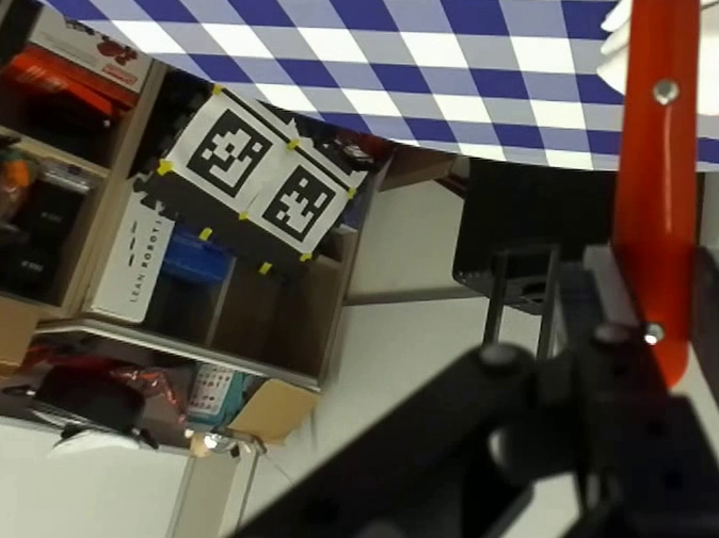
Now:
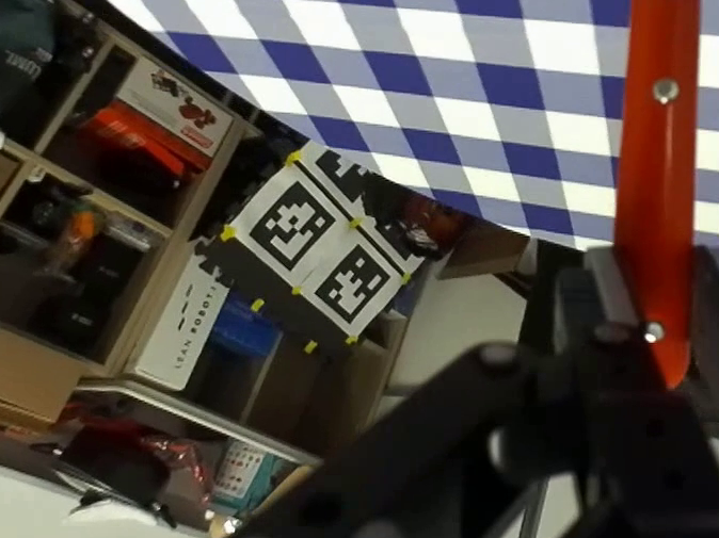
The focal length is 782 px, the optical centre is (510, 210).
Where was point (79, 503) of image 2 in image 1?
[60, 437]
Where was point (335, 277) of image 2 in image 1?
[280, 199]
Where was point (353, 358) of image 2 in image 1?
[310, 274]
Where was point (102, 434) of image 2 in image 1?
[71, 371]
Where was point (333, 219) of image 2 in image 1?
[270, 143]
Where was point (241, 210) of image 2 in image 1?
[175, 143]
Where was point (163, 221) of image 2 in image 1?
[98, 161]
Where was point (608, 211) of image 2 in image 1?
[483, 117]
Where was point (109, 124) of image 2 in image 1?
[26, 69]
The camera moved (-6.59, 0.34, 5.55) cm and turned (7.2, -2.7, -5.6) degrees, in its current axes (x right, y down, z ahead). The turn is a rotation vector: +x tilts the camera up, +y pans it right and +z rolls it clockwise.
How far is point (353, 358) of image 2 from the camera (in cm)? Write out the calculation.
Same point in image 1: (310, 274)
Lens distortion: small
Without the rotation = (310, 274) rotated by (-7.2, 2.7, 5.6) degrees = (336, 355)
Disparity in x = 336 - 353 = -17 px
Pixels from centre = 336 - 510 = -174 px
Depth = (focal length * move right - pixels from centre * move ahead) / disparity = (782 * (-6.59) - (-174) * 5.55) / (-17) = (-5153.38 - (-965.7)) / (-17) = -4187.68 / (-17) = 246.3 cm
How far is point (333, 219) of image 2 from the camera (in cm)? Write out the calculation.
Same point in image 1: (270, 143)
Lens distortion: small
Without the rotation = (270, 143) rotated by (-7.2, 2.7, 5.6) degrees = (314, 221)
Disparity in x = 314 - 333 = -19 px
Pixels from centre = 314 - 510 = -196 px
Depth = (focal length * move right - pixels from centre * move ahead) / disparity = (782 * (-6.59) - (-196) * 5.55) / (-19) = (-5153.38 - (-1087.8)) / (-19) = -4065.58 / (-19) = 214.0 cm
